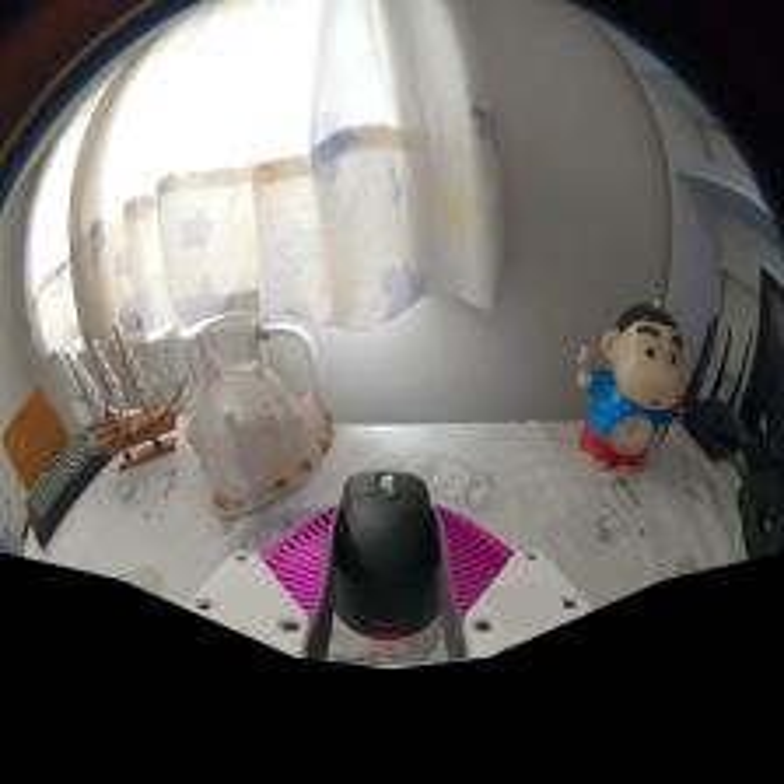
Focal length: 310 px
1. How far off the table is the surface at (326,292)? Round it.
6 in
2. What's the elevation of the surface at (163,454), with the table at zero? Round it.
0 in
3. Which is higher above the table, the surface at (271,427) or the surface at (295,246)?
The surface at (295,246)
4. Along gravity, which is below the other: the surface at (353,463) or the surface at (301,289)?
The surface at (353,463)
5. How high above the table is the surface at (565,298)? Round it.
5 in
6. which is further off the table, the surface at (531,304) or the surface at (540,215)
The surface at (540,215)
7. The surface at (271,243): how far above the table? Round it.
10 in
